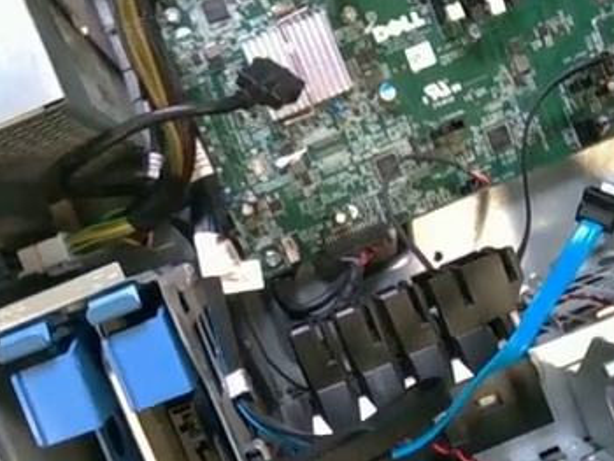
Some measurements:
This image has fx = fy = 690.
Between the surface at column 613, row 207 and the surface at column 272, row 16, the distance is 19.5 centimetres.
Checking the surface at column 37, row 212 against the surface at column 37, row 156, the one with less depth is the surface at column 37, row 156.
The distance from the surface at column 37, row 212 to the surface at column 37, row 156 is 5.2 centimetres.
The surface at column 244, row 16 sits 35.7 centimetres from the camera.
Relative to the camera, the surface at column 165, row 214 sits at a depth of 29.1 centimetres.
